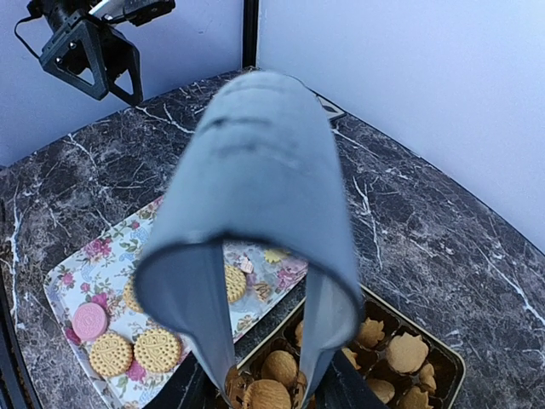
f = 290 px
(1) If the arm jogs its gripper a bit to the left in the camera image, does that move it away from or toward the golden cookie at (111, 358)? Format: JSON
Solution: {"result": "toward"}
(2) To tow the golden cookie toward the nearer side edge of the picture, do you pull it left? Format: JSON
Solution: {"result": "yes"}
(3) For a person standing where the camera is and facing the same way, which hand, left or right, is farther from the flower-patterned tray at (94, 276)? Format: JSON
Solution: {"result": "right"}
